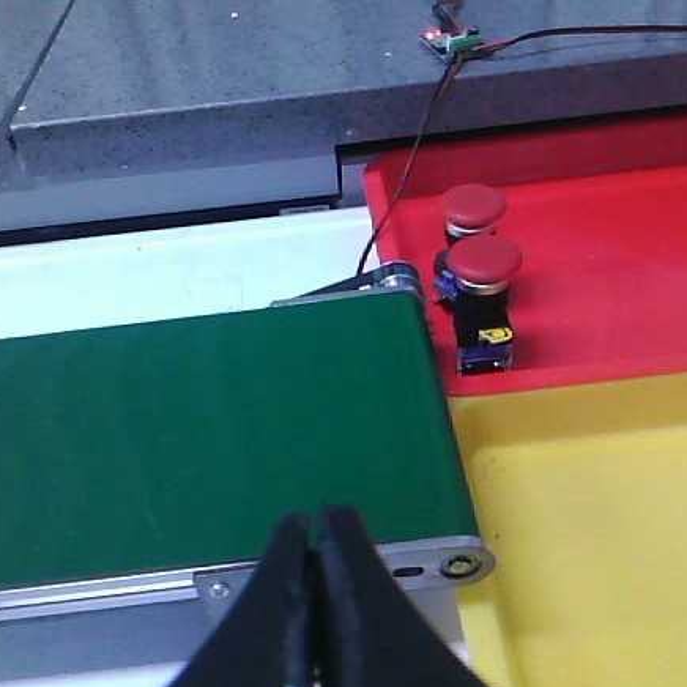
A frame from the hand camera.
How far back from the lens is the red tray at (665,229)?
around 527 mm

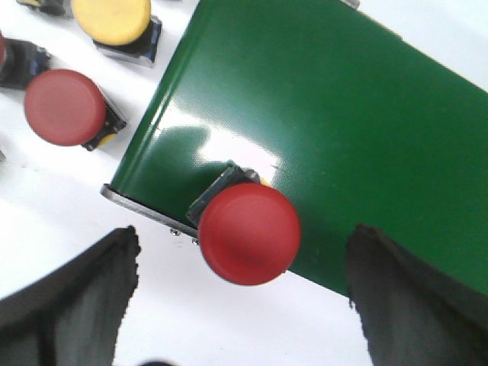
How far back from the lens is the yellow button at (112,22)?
around 188 mm

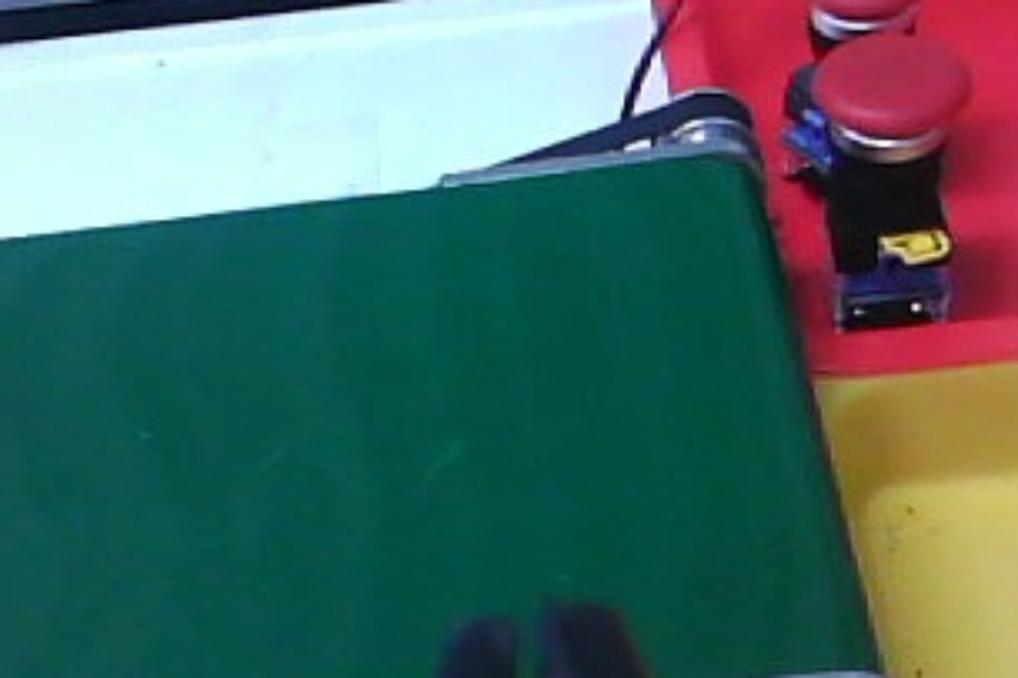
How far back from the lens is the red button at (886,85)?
around 401 mm

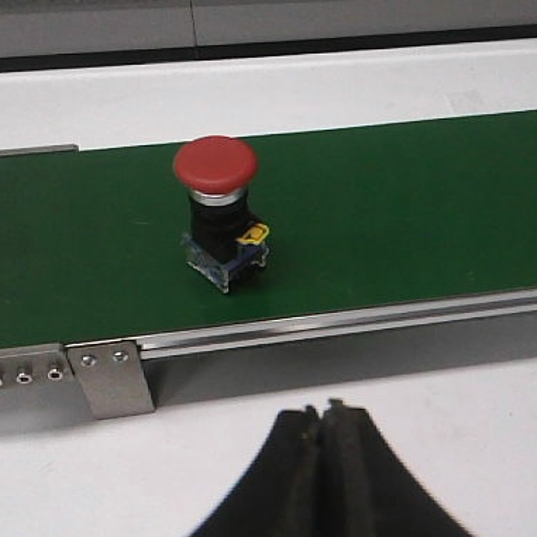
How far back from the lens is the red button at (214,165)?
around 324 mm

